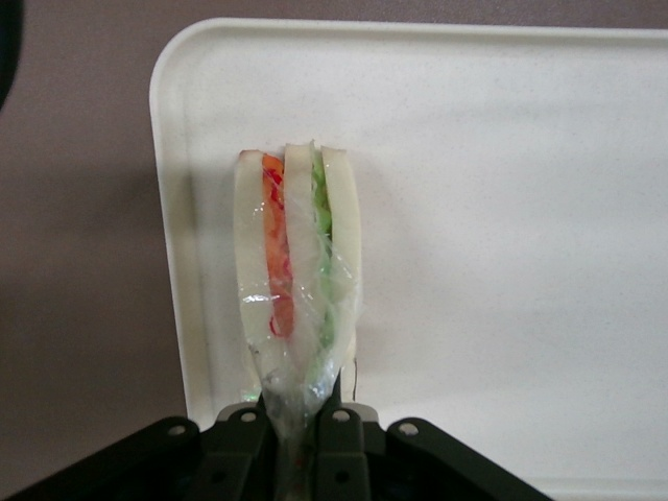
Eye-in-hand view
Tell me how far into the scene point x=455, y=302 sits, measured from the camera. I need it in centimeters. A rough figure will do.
~21 centimetres
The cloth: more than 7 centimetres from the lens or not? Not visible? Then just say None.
None
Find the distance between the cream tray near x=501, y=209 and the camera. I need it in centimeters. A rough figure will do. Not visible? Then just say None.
~20 centimetres
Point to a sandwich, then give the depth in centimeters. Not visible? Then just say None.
x=297, y=271, 15 centimetres
